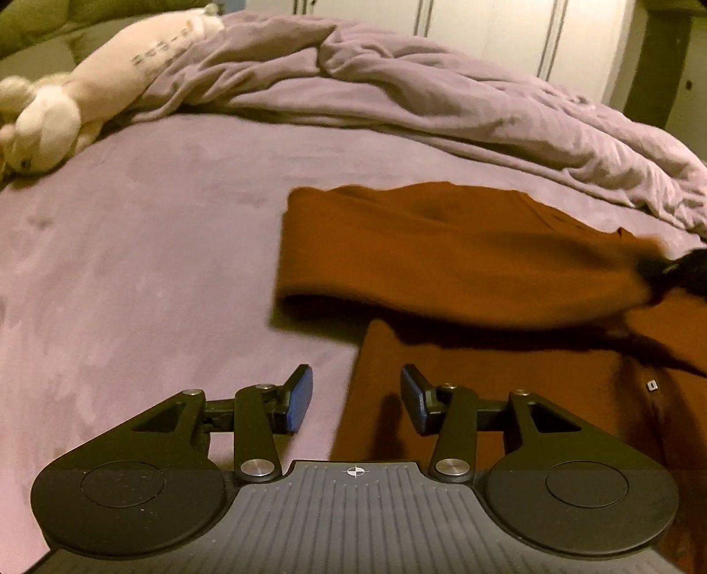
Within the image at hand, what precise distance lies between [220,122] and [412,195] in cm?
37.2

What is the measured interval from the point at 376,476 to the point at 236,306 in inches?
6.87

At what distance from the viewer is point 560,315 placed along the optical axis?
6.46 inches

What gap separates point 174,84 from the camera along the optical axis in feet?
1.524

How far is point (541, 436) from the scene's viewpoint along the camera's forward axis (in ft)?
0.215

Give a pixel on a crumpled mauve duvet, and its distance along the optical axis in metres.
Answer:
[442,102], 0.456 metres

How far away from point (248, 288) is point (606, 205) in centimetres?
57.3

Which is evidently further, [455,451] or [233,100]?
[233,100]

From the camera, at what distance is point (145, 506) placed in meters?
0.043

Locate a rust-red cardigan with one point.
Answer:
(442, 247)

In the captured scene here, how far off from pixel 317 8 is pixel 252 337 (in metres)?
2.237

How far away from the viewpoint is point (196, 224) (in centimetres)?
27.0

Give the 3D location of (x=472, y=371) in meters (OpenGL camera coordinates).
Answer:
(0.063, -0.043, -0.167)

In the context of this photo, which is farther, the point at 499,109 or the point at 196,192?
the point at 499,109

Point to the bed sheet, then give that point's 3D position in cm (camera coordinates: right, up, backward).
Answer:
[154,264], at (-15.8, 2.2, -22.9)

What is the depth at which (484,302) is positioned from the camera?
17.9 cm

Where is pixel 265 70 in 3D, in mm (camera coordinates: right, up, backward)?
(-157, 392, -477)

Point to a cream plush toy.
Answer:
(66,110)

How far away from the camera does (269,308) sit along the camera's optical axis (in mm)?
213

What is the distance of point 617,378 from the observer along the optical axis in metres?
0.171

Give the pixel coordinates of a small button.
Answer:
[652,385]

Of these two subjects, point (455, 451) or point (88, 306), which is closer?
point (455, 451)
